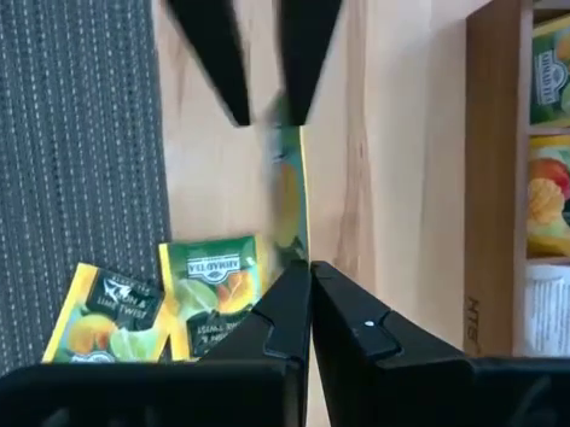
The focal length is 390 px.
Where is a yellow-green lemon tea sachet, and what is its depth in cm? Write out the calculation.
Position in the image: (110, 329)
Endpoints: (61, 311), (163, 345)
Size in the image = √((163 − 61)² + (345 − 311)²) = 108 px
True size ≈ 6.5 cm
Distance from the camera = focal length × true size / size in the image = 390 × 6.5 / 108 = 23.5 cm
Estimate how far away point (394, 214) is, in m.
0.269
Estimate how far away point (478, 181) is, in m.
0.262
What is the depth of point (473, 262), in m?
0.272
